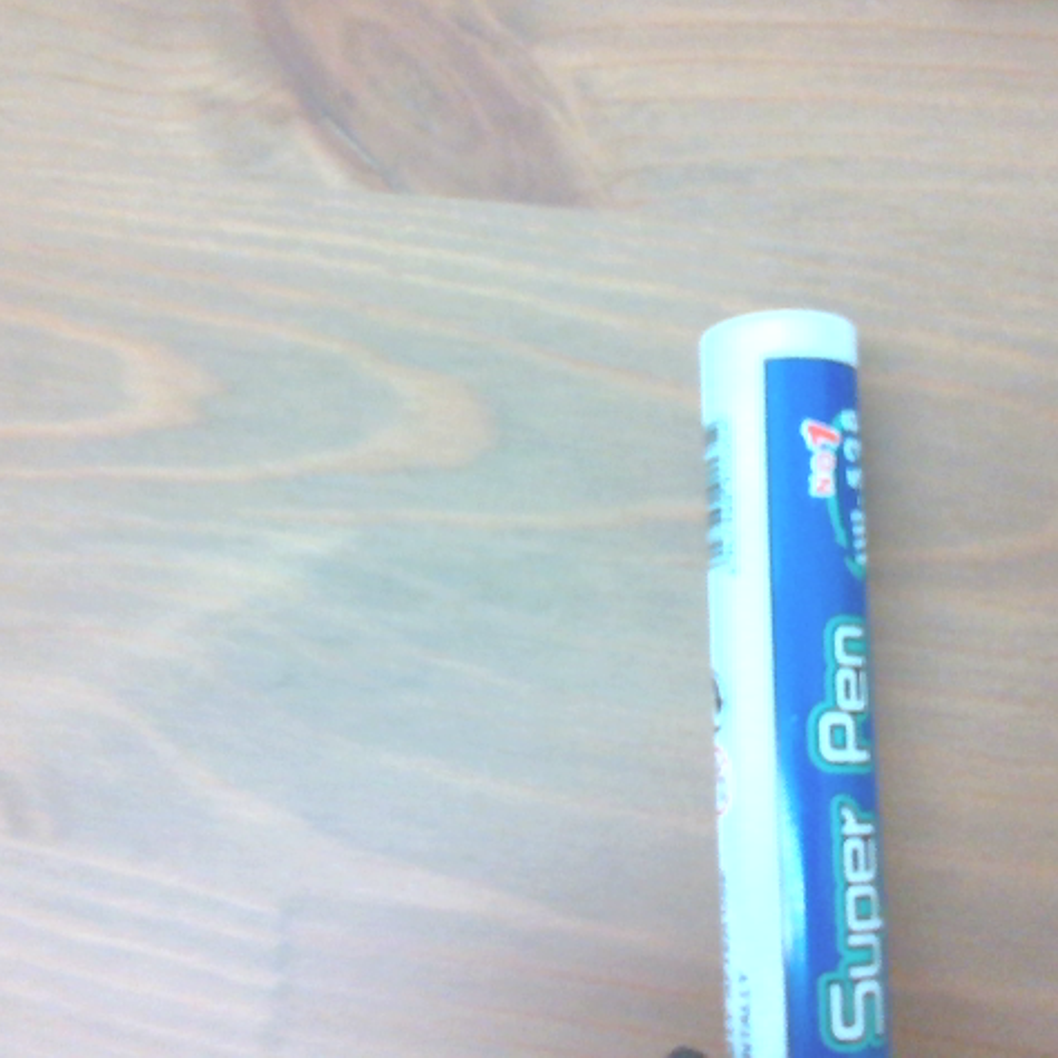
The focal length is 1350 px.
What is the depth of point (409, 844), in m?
0.172
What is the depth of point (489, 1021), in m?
0.169
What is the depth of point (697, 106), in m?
0.175
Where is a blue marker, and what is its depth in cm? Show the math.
Location: (802, 878)
Edges: (716, 688), (866, 682)
Apparent size = sqrt((866 - 716)**2 + (688 - 682)**2) = 150 px
Physical size ~ 1.6 cm
Depth = focal length * physical size / apparent size = 1350 * 1.6 / 150 = 14.4 cm
